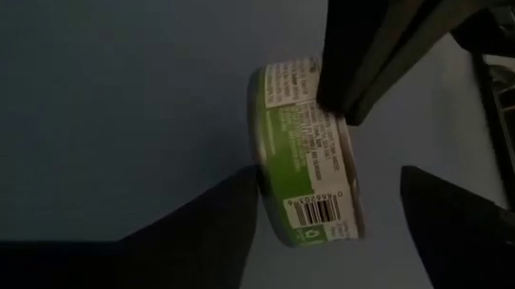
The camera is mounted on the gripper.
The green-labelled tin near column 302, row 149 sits 1.7 cm from the gripper's fingertips.
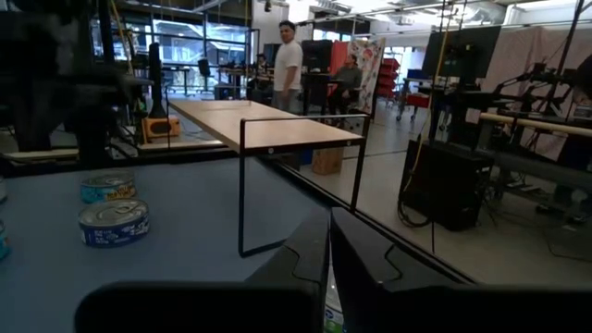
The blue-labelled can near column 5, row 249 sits 44.4 cm from the gripper's fingertips.
